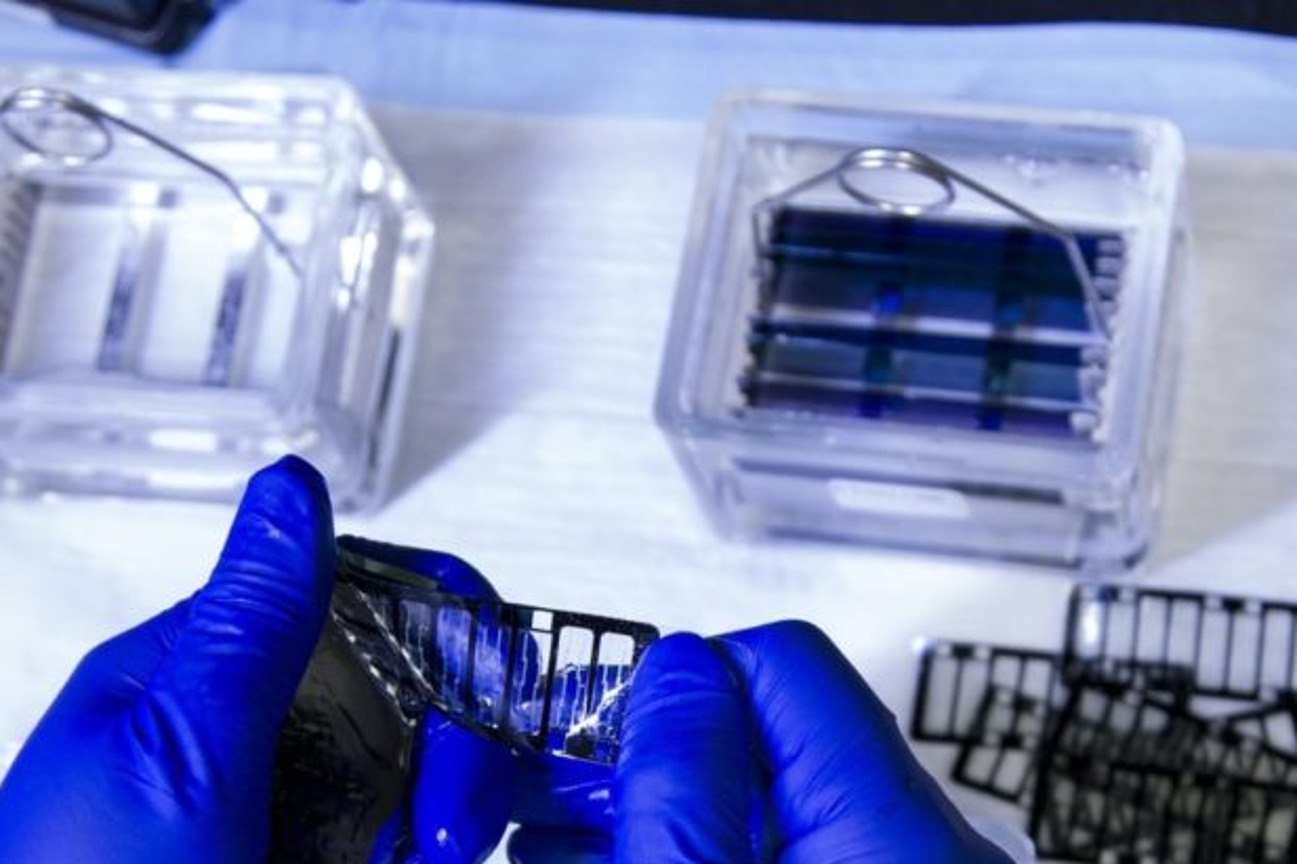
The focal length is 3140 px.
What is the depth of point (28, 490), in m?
0.80
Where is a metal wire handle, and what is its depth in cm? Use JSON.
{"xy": [95, 154], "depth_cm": 79.8}
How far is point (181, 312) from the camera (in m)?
0.80
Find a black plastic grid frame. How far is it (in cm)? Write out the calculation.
Pixel: (495, 663)
Opposite edges: (331, 608), (625, 703)
Size in the image = sqrt((625 - 331)^2 + (703 - 608)^2) = 309 px
Real size ≈ 6.5 cm
Distance = focal length * real size / size in the image = 3140 * 6.5 / 309 = 66.1 cm
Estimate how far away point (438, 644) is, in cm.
66.4
